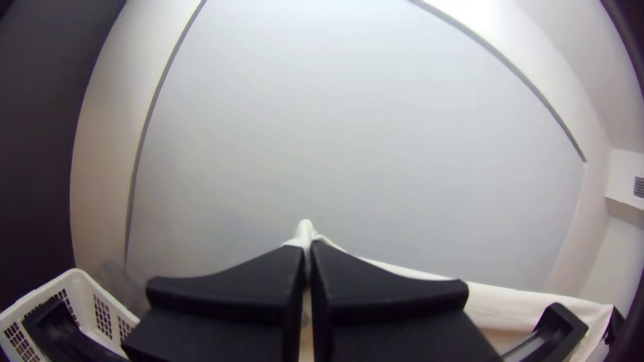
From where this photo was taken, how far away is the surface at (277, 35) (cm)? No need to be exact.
57 cm

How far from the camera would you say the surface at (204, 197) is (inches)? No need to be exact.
26 in

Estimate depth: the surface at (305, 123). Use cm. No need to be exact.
60 cm

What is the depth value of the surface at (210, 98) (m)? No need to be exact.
0.61 m

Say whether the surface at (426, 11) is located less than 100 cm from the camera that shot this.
Yes

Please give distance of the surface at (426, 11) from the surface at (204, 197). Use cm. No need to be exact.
92 cm

